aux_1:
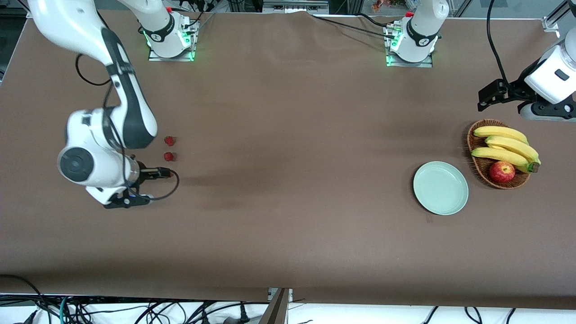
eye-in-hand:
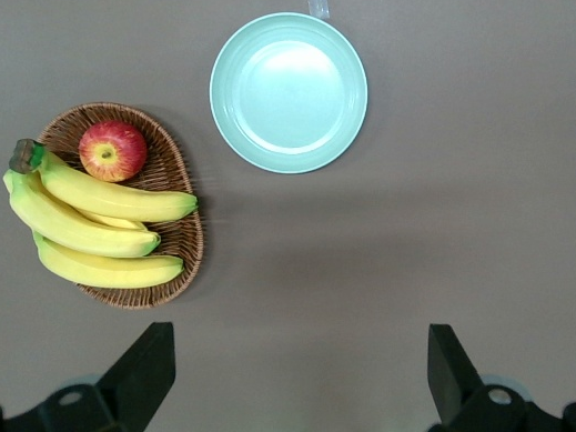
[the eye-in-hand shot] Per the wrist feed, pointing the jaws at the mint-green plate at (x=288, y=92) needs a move up.
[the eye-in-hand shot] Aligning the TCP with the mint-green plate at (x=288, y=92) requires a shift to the left.
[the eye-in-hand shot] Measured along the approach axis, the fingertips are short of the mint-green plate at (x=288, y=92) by 39.9 cm.
